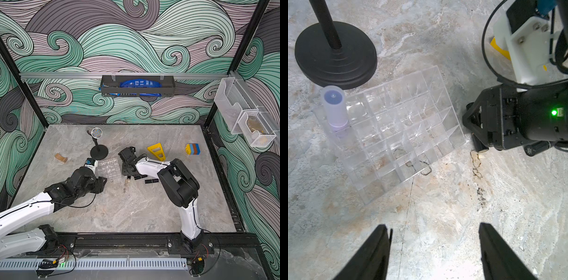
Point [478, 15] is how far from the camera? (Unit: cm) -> 37.6
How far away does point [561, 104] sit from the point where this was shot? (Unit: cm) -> 14.2
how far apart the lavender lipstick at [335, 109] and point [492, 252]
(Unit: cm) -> 14.3
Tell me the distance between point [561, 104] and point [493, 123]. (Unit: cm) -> 6.9
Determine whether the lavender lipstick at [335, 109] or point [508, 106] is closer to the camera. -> lavender lipstick at [335, 109]
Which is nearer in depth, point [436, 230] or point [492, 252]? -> point [492, 252]
